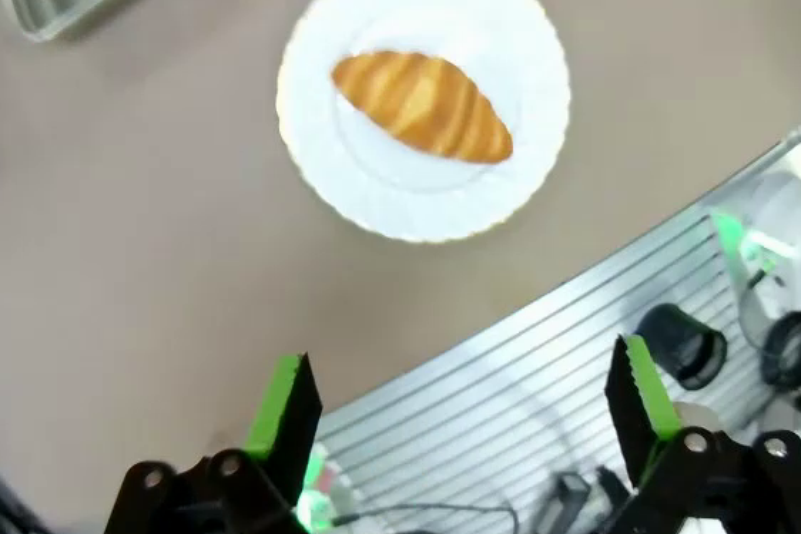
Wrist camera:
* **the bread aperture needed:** 2.6 inches
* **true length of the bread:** 5.1 inches
